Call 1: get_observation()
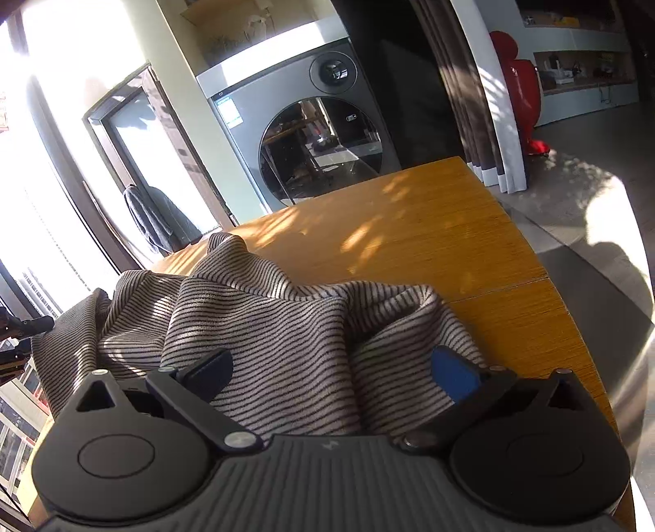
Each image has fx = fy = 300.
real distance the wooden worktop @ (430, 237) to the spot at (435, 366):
5.8 in
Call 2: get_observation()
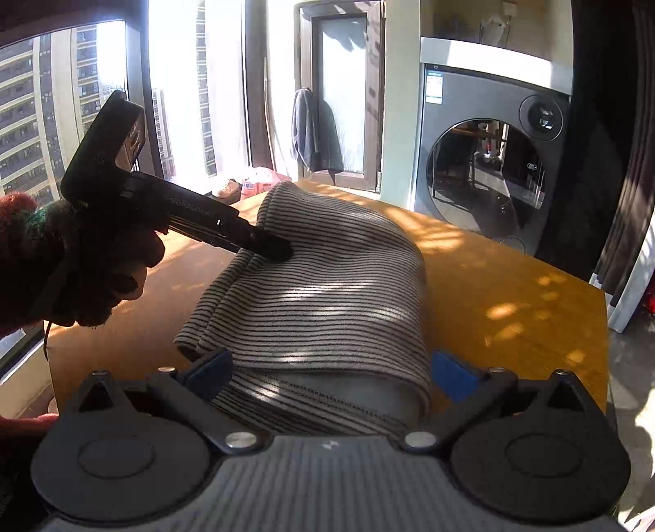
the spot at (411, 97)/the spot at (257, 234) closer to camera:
The spot at (257, 234)
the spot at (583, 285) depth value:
12.6 in
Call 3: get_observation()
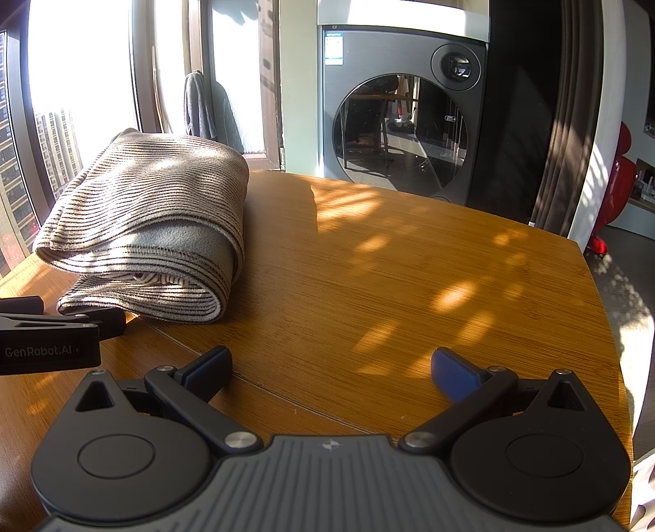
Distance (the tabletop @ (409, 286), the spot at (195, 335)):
5.7 in
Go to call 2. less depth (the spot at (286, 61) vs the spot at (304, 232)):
The spot at (304, 232)
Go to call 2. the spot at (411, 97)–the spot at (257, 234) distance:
47.4 in
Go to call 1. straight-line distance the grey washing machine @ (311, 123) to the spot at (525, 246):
44.7 in
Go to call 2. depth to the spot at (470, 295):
12.3 in
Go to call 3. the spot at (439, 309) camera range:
7.5 in
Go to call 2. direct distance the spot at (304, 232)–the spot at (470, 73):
45.6 in
